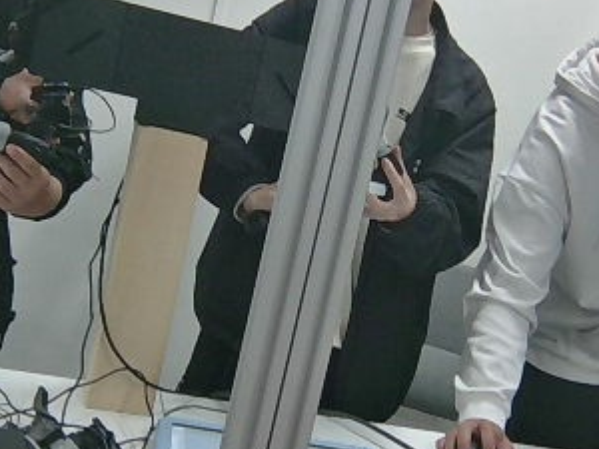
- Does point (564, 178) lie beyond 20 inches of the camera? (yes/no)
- Yes.
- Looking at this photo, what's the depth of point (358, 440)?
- 1.446 metres.
